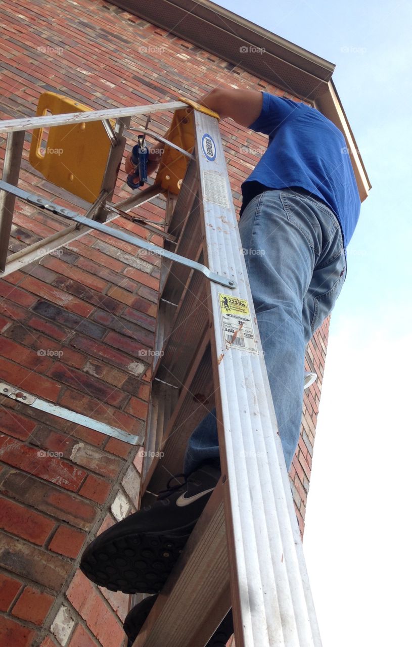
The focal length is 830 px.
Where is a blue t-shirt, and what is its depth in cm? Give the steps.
Position in the image: (305, 159)
Endpoints: (263, 93), (357, 221)
Apparent size = sqrt((357 - 263)**2 + (221 - 93)**2) = 159 px
Actual size ~ 43.2 cm
Depth = focal length * actual size / apparent size = 830 * 43.2 / 159 = 225.5 cm
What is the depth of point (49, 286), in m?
2.678
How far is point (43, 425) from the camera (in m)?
2.249
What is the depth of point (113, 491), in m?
2.176
